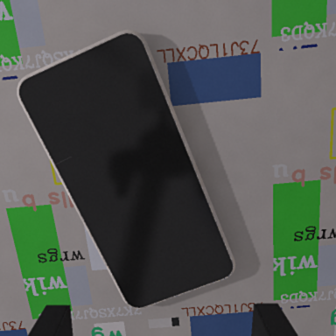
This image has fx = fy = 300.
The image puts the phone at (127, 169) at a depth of 16.5 cm.
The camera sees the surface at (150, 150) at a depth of 16.2 cm.
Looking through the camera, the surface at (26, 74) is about 15.9 cm away.
